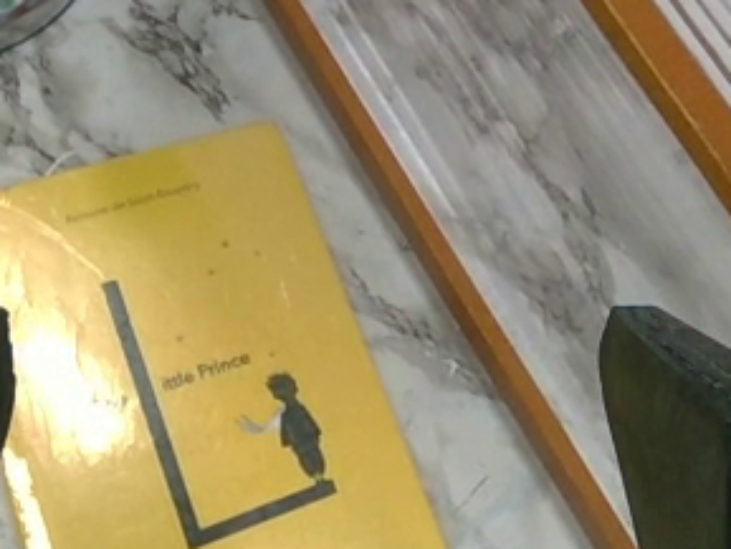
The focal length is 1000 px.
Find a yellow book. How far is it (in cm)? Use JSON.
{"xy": [228, 524], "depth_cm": 37.3}
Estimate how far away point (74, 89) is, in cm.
44.5
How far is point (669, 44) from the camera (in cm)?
32.3
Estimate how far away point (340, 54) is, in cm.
48.2
